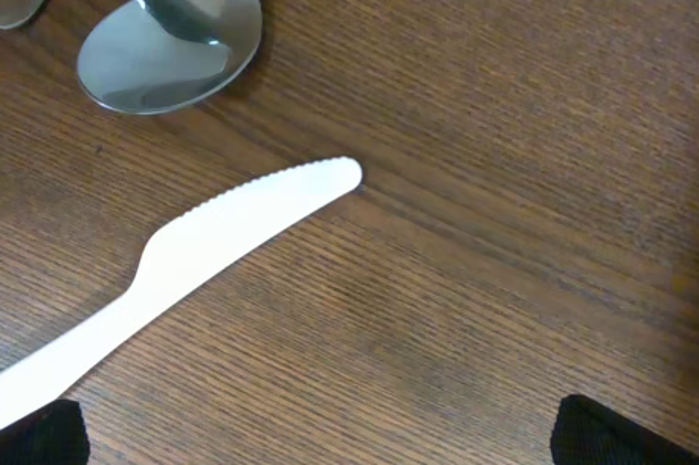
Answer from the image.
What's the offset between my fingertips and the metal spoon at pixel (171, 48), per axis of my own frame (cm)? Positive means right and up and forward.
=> (-4.9, +6.0, +10.3)
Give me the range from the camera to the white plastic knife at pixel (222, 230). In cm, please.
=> 16.0
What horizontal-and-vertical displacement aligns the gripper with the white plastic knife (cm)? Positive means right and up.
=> (-3.2, +0.7)
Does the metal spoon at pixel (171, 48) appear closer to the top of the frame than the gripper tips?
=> yes
